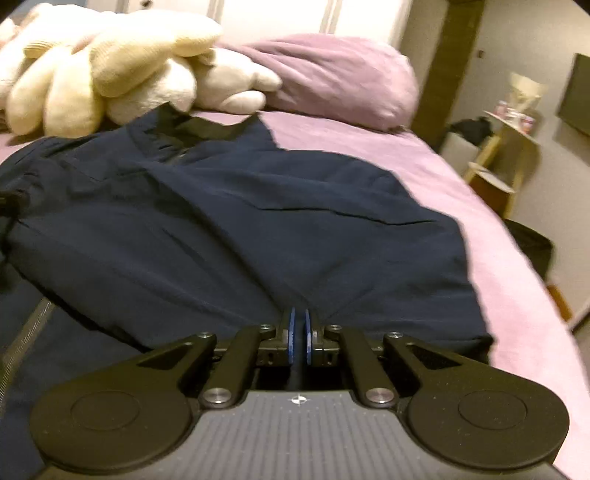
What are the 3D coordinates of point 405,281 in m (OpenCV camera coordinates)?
(0.065, 0.019, 0.160)

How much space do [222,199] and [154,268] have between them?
73 millimetres

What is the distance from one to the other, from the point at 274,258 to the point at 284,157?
0.495 feet

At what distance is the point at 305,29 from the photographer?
55.89 inches

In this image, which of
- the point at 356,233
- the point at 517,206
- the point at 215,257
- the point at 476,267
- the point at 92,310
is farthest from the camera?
the point at 517,206

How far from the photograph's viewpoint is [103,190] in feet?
0.636

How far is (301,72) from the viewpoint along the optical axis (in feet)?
1.748

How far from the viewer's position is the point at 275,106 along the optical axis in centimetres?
56.7

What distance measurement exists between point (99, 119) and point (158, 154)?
22.0cm

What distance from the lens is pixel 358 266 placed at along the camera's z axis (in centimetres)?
18.0

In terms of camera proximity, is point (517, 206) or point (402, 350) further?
point (517, 206)

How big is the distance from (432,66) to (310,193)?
3743 mm

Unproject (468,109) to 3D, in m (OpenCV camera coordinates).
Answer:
(1.648, -1.384, 2.051)

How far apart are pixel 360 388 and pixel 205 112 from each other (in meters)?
0.564

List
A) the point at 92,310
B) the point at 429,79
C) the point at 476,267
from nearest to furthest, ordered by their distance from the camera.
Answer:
the point at 92,310 < the point at 476,267 < the point at 429,79

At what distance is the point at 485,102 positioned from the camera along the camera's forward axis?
5.864ft

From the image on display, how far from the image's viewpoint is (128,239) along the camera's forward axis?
167 millimetres

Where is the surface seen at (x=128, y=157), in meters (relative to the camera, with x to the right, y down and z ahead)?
(-0.188, -0.104, 0.249)

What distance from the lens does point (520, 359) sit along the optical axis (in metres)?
0.169

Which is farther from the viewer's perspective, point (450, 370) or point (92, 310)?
point (92, 310)

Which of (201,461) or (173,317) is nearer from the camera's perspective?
(201,461)

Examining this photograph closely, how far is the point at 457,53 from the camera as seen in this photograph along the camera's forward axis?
2.119 meters

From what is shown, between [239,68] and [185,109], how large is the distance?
0.163 metres
